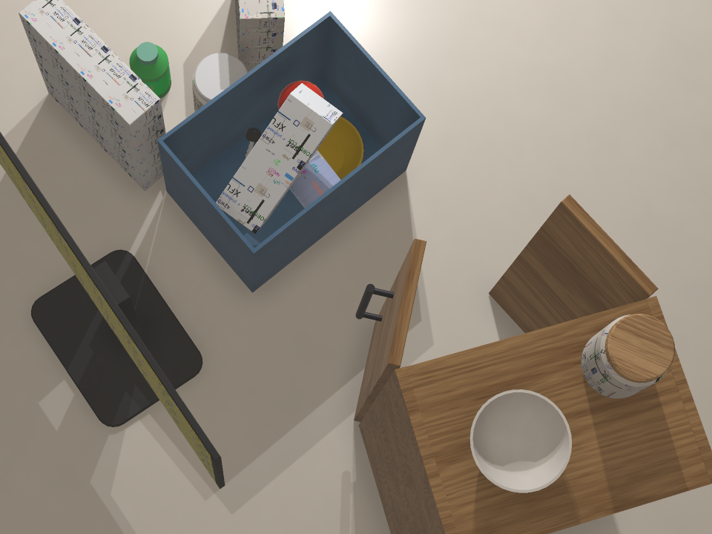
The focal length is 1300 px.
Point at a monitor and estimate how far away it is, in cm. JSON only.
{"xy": [97, 342], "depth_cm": 184.8}
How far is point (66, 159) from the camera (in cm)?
192.3
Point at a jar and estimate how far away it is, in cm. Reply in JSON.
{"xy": [628, 355], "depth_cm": 133.8}
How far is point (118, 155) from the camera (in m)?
1.87
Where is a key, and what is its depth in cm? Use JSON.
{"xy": [252, 138], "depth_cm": 185.4}
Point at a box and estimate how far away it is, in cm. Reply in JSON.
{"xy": [96, 88], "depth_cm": 166.4}
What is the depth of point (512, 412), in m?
1.41
